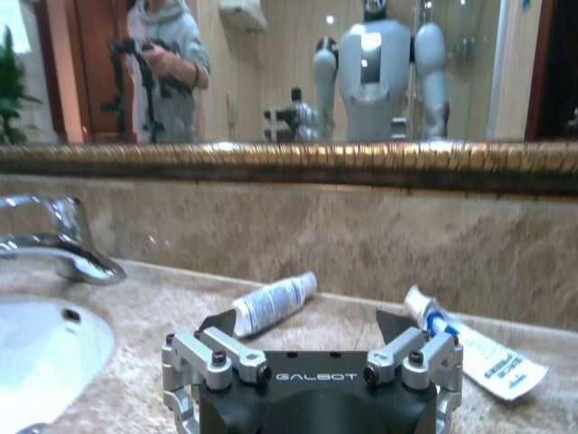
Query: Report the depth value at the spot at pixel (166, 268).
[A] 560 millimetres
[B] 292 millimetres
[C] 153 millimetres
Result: A
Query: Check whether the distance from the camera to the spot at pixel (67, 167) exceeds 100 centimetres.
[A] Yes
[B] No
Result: B
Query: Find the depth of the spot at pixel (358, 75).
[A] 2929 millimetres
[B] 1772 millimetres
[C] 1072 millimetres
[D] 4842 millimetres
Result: C
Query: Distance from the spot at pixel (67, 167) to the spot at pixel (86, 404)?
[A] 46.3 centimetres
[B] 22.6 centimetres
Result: A
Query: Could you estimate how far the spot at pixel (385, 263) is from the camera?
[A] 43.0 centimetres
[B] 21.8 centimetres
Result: A
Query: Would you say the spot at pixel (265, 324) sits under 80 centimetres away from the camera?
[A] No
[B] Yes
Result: B
